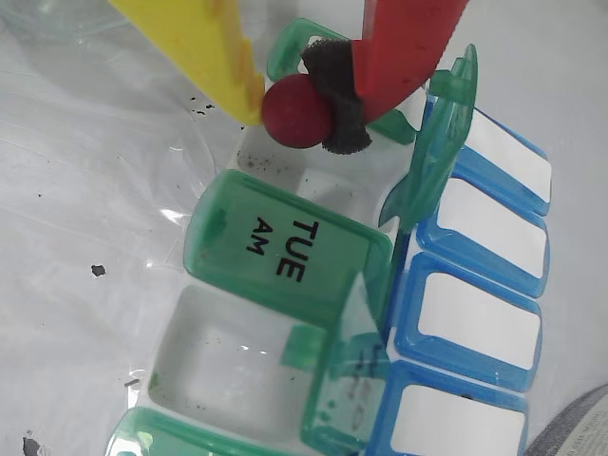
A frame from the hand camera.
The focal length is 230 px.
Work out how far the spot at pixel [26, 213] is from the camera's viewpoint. 129 millimetres
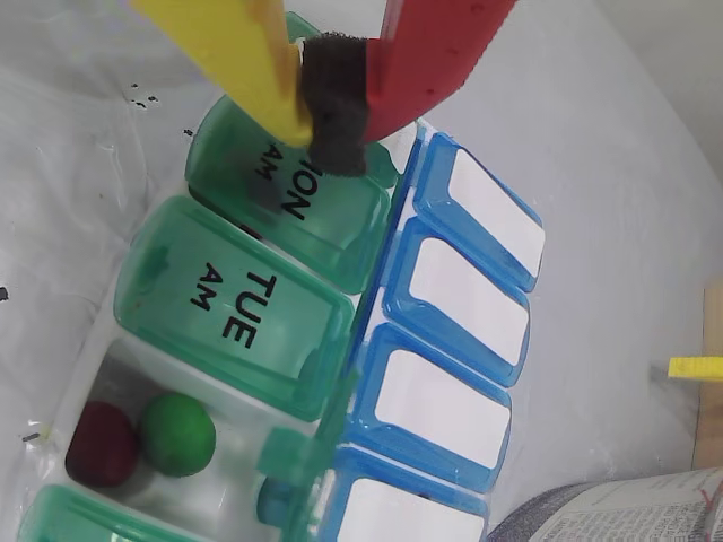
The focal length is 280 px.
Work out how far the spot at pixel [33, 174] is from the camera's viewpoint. 115 millimetres
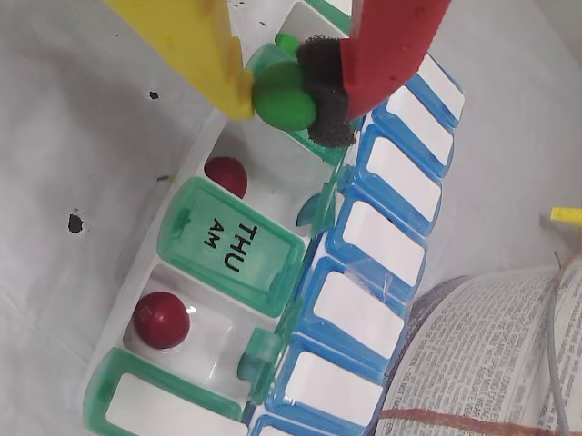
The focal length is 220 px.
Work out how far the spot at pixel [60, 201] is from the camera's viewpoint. 165 millimetres
